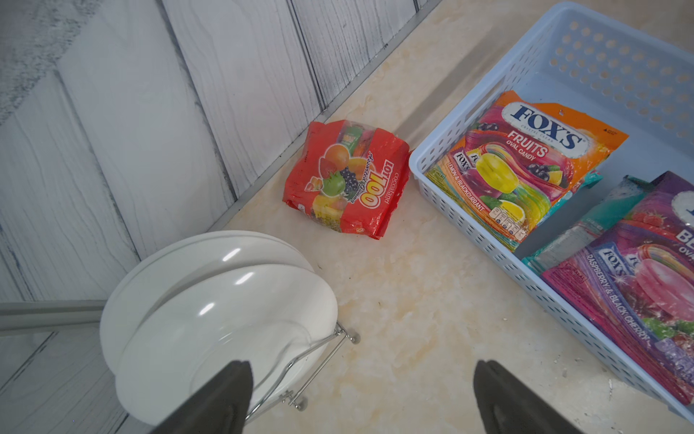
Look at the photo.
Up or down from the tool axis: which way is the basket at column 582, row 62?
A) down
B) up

B

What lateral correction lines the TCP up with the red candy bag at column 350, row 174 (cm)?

Left 0.6cm.

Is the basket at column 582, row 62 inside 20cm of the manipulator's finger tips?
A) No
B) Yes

A

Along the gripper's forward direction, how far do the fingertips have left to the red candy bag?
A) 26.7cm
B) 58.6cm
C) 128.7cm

A

